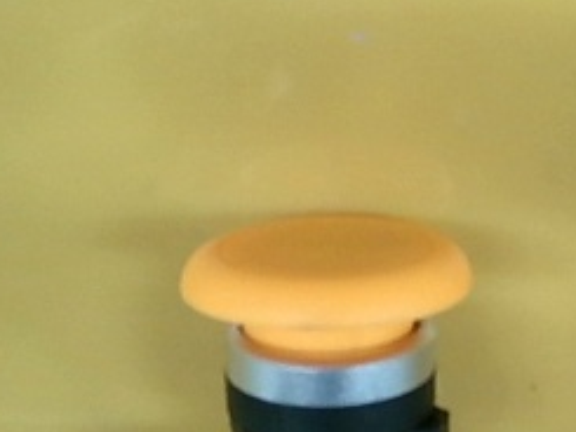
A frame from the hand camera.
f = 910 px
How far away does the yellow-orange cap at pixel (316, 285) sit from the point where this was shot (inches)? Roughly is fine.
5 inches.

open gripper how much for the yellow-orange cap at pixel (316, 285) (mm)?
38 millimetres.

